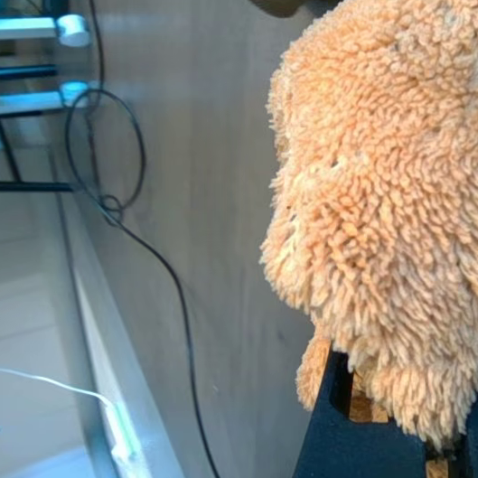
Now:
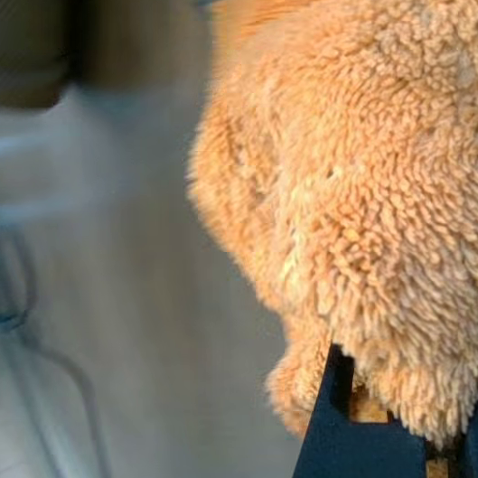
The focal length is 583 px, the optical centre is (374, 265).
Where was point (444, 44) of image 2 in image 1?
moved
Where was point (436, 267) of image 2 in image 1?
moved
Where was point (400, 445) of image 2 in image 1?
on the gripper
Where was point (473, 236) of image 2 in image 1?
moved
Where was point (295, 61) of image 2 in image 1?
moved
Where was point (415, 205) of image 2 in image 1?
moved
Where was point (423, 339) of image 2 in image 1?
moved
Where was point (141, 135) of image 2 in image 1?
hidden
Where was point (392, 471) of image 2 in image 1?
on the gripper
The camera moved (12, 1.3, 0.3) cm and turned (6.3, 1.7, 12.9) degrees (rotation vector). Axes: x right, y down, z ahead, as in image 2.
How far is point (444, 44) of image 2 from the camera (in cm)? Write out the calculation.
Match in image 1: it moved, so can't triangulate
Estimated depth ≈ 8.8 cm
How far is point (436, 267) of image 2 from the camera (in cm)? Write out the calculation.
Match in image 1: it moved, so can't triangulate
Estimated depth ≈ 8.3 cm
